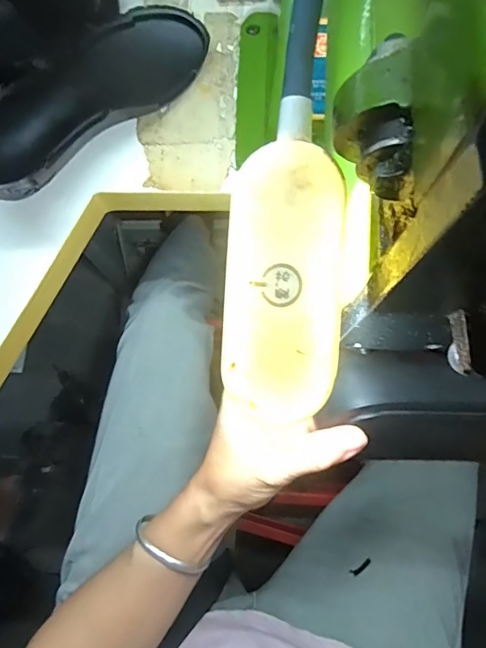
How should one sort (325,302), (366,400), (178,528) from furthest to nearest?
(178,528) > (366,400) > (325,302)

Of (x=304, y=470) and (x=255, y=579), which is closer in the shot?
(x=304, y=470)

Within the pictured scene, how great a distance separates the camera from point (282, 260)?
0.436 feet

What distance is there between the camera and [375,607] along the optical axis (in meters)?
0.491

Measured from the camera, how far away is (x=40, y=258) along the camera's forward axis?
49.9 centimetres

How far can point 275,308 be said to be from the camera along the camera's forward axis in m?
0.134

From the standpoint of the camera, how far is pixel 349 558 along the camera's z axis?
0.529m

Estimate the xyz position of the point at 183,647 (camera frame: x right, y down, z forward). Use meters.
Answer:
(-0.052, 0.287, 0.410)

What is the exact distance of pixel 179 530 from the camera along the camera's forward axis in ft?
1.013

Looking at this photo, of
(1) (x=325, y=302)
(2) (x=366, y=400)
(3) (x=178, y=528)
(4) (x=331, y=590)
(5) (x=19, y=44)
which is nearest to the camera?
(1) (x=325, y=302)

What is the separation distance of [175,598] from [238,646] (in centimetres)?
12.6

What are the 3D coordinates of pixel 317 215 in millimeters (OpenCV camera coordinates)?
(21, -30, 130)

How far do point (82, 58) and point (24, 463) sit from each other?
873mm

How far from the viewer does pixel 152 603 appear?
327 millimetres

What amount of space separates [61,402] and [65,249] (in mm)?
763

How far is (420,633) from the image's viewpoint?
47.2 centimetres

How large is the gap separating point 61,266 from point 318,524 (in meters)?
0.436

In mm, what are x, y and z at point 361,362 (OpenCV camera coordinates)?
(65, 21, 252)

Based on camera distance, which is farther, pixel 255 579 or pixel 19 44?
pixel 255 579

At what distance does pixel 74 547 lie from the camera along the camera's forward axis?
473mm

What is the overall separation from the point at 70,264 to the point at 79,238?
28mm

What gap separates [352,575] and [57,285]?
0.446 m

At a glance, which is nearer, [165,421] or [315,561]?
[165,421]
